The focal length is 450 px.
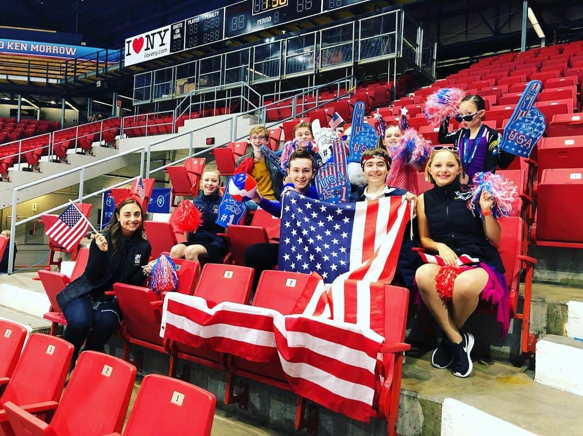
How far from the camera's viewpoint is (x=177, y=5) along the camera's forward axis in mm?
18984

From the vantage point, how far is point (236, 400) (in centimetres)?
234

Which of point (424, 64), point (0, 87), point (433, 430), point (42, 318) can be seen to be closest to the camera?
point (433, 430)

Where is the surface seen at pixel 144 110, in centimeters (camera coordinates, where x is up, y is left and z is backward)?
(386, 524, -1625)

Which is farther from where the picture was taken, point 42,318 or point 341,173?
point 42,318

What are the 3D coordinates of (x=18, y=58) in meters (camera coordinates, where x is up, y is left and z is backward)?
(6.88, 11.78, -19.56)

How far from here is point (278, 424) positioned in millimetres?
2201

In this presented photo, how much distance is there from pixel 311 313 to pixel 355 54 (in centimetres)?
949

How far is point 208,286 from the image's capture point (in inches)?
104

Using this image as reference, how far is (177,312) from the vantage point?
2.40 m

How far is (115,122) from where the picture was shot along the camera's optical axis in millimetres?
14586

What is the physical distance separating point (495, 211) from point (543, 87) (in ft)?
15.6

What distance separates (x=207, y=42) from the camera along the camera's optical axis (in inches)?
553

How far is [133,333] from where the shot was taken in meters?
2.86

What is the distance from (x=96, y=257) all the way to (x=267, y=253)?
1055 millimetres

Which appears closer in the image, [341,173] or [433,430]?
[433,430]

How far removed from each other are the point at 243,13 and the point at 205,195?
1126 centimetres

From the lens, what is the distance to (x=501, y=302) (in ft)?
6.79

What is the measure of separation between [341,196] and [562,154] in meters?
1.73

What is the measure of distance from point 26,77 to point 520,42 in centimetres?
1813

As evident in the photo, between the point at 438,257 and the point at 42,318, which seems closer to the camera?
the point at 438,257

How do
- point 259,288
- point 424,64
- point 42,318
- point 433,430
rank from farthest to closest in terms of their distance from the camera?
point 424,64 → point 42,318 → point 259,288 → point 433,430

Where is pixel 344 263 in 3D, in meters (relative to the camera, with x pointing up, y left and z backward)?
(-0.25, -0.28, -2.45)
